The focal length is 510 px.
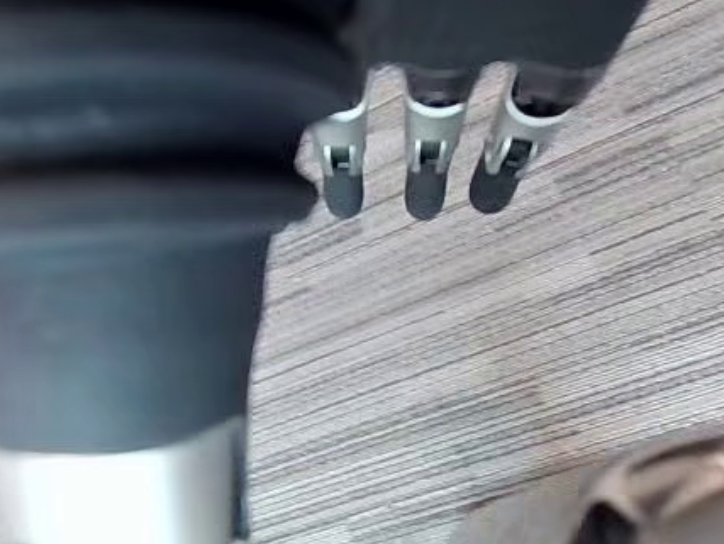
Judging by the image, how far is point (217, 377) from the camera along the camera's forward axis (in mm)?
64

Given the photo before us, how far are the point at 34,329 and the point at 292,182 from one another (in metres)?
0.033

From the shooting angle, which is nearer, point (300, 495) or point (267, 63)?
point (267, 63)

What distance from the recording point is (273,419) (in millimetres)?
600

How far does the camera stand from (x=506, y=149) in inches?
6.52

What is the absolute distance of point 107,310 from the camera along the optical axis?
52mm

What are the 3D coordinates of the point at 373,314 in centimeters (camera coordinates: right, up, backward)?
(1.3, -5.0, -59.8)

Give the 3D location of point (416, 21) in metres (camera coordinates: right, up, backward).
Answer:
(0.007, 0.033, -0.073)

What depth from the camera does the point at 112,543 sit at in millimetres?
60

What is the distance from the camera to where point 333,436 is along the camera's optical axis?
571mm

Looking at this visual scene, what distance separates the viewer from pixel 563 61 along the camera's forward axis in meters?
0.084

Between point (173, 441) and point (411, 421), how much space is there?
513mm

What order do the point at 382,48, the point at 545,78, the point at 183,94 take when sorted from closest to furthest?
the point at 183,94, the point at 382,48, the point at 545,78

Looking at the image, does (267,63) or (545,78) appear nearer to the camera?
(267,63)

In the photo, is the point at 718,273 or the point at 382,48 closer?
the point at 382,48

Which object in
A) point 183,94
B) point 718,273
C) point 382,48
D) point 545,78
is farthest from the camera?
point 718,273

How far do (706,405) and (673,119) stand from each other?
10.94 inches

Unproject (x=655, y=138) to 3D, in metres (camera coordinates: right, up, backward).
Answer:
(0.288, 0.130, -0.529)

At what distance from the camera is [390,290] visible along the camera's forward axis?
1.967ft

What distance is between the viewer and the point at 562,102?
13.1 centimetres

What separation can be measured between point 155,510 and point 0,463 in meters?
0.020

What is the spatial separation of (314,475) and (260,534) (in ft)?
0.313

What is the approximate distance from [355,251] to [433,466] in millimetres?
266
